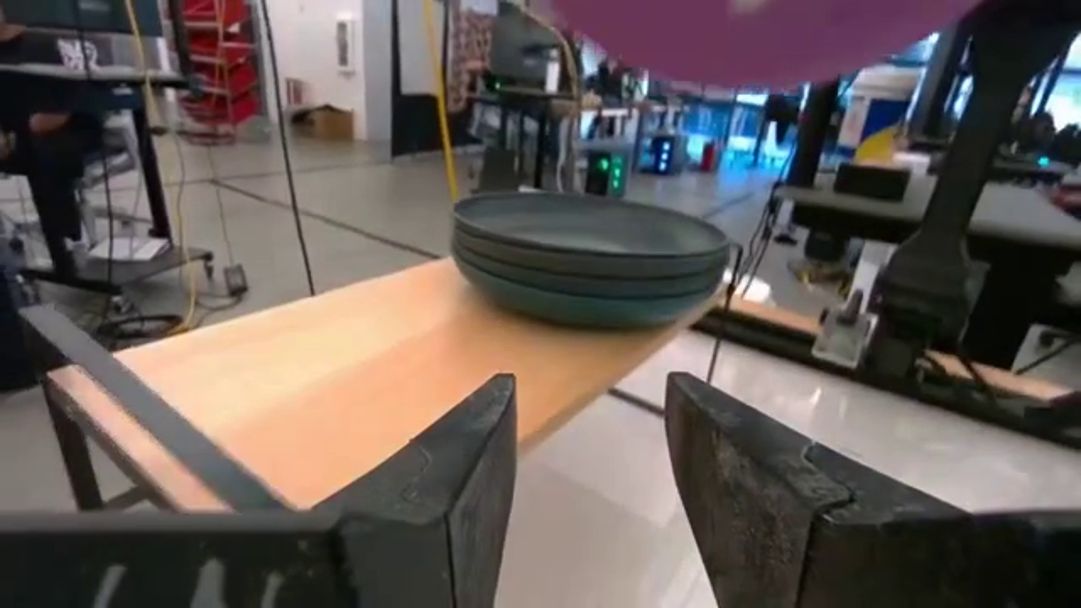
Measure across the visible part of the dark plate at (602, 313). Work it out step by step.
Real span ≈ 13.6 cm
Opposite edges: (477, 287), (684, 313)
Apparent span = √((684 − 477)² + (313 − 287)²) = 209 px
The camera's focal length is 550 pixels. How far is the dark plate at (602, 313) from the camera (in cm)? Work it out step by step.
Distance from the camera = focal length × real span / apparent span = 550 × 13.6 / 209 = 35.8 cm
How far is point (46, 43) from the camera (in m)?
1.891
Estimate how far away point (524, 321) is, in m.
0.361
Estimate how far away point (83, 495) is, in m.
0.293
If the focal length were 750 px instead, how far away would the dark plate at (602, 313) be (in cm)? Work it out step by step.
Distance from the camera = focal length × real span / apparent span = 750 × 13.6 / 209 = 48.8 cm
